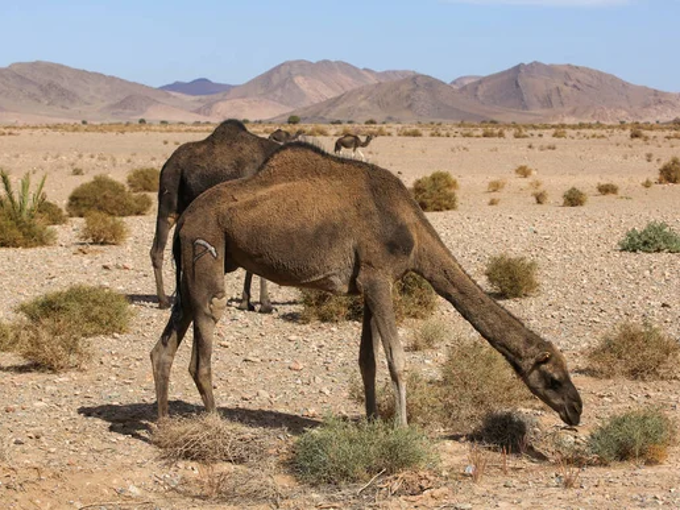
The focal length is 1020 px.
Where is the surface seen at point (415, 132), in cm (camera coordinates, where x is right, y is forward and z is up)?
(550, 7385, 889)

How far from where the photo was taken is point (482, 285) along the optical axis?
50.8ft

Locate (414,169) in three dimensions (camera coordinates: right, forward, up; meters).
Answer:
(2.93, 40.05, 3.37)

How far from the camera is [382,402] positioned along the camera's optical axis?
921cm

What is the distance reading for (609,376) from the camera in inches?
432

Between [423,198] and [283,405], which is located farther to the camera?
[423,198]

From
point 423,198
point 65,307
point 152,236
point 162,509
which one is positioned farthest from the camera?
point 423,198

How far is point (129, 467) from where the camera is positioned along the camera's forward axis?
7984 millimetres

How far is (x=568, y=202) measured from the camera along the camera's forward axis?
2696 cm

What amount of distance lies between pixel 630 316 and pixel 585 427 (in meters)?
4.51

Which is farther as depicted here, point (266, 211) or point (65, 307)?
point (65, 307)

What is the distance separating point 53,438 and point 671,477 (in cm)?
498

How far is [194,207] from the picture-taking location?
334 inches

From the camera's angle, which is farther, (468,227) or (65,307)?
(468,227)

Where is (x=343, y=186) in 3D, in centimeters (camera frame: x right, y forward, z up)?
(3, 839, 56)

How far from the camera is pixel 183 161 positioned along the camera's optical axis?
13242mm

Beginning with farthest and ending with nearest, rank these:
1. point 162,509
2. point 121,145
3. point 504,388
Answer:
point 121,145 → point 504,388 → point 162,509

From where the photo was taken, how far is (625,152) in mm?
49444

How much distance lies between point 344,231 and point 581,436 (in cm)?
278

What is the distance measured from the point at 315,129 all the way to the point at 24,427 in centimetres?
7174

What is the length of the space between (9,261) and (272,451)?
10.9 meters

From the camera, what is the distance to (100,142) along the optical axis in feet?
206

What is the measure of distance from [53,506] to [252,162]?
6409mm
